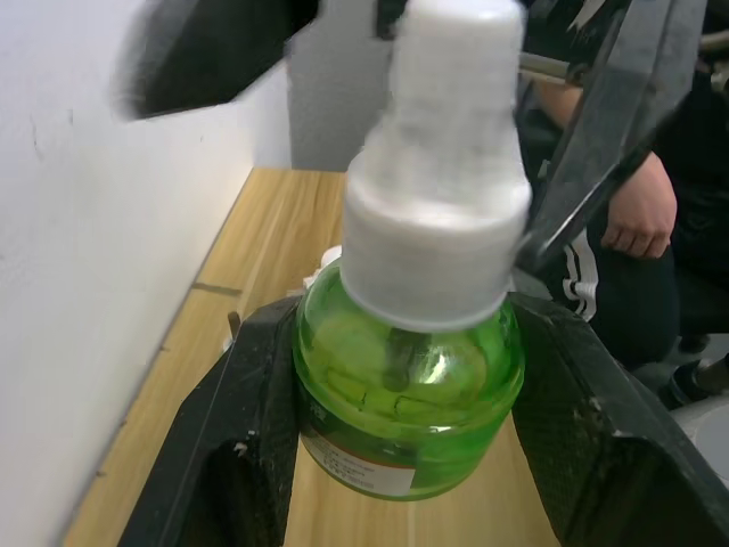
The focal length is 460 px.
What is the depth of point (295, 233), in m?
0.48
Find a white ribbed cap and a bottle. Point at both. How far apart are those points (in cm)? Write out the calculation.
White ribbed cap: at (439, 194), depth ≈ 5.6 cm
Bottle: at (408, 358), depth ≈ 6.4 cm
Gap in the image plane ≈ 2.2 cm
Depth gap = 6.4 − 5.6 = 0.8 cm
Distance = √(gap in the image plane² + depth gap²) = √(2.2² + 0.8²) = 2.3 cm
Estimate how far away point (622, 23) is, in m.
0.07
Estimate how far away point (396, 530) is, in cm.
26.7
